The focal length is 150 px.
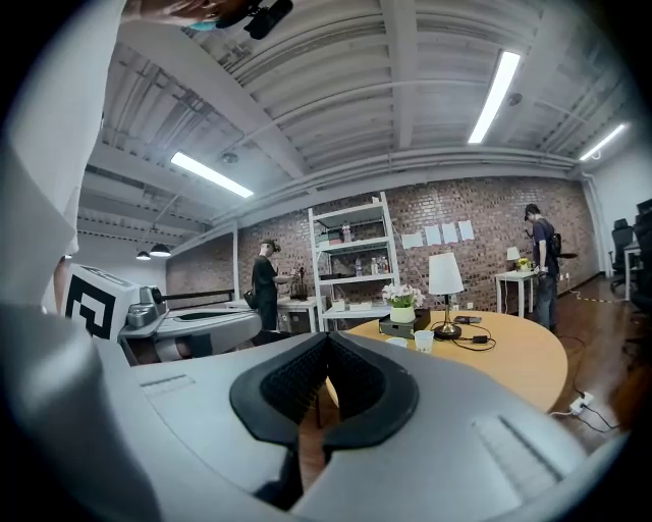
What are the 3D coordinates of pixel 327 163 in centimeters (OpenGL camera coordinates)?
(-3.2, 160.1, -237.2)

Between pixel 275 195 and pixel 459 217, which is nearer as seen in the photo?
pixel 459 217

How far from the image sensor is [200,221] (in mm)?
3329

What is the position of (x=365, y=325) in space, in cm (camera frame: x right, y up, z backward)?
(22.5, -42.5, -90.6)

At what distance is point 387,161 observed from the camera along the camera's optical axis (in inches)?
75.24

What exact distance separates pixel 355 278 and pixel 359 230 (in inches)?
36.07

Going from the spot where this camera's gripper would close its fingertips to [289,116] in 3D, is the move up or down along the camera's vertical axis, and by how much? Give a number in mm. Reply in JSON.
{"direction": "up", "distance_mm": 1371}

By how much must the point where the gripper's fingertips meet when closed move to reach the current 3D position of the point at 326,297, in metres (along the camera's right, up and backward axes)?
(-0.039, -0.578, -2.318)

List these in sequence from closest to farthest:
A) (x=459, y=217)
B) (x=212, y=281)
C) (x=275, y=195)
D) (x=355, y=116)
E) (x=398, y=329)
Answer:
(x=398, y=329) → (x=355, y=116) → (x=459, y=217) → (x=275, y=195) → (x=212, y=281)

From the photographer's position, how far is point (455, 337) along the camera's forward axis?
0.500 m

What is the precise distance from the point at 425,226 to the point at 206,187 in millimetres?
3768

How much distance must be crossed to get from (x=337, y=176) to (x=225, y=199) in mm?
2397

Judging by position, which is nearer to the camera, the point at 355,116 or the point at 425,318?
the point at 425,318

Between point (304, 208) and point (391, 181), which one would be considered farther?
point (304, 208)

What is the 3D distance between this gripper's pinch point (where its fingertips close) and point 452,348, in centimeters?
65.8

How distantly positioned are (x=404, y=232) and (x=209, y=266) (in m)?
4.638

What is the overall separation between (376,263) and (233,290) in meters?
2.910

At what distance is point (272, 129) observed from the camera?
1426 millimetres

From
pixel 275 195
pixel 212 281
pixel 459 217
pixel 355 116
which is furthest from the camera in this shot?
pixel 212 281

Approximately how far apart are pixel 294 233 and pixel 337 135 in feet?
5.649

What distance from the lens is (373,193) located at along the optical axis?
7.585 ft

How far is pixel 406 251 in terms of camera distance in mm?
2084

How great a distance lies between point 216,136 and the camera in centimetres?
139.8

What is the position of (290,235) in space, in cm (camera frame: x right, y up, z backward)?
(-70.1, 41.8, -273.4)

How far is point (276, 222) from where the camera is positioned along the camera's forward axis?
2866mm

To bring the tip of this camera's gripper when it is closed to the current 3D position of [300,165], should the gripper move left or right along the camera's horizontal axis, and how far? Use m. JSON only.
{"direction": "left", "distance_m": 0.425}

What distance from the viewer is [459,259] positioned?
1823 mm
